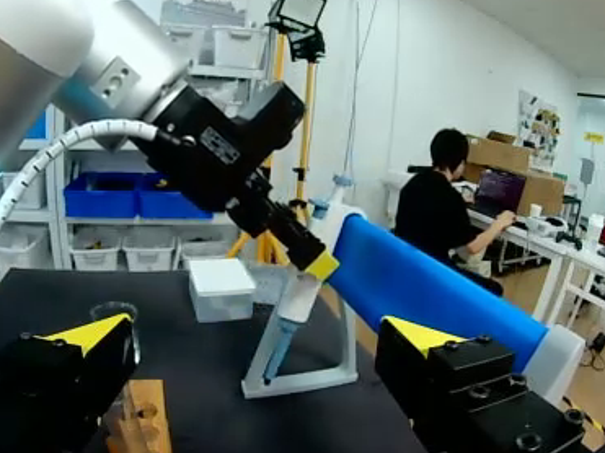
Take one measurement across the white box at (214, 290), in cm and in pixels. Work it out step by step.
Physical span ≈ 10.9 cm
Opposite edges: (189, 290), (253, 290)
Span in pixels = 253 − 189 = 64 px
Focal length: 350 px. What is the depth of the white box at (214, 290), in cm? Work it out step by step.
Distance = focal length × physical span / span in pixels = 350 × 10.9 / 64 = 59.6 cm
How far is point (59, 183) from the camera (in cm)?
168.1
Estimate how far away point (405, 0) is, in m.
2.477
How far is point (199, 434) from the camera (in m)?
0.331
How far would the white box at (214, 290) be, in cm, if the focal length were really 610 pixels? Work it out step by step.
Distance = focal length × physical span / span in pixels = 610 × 10.9 / 64 = 103.9 cm
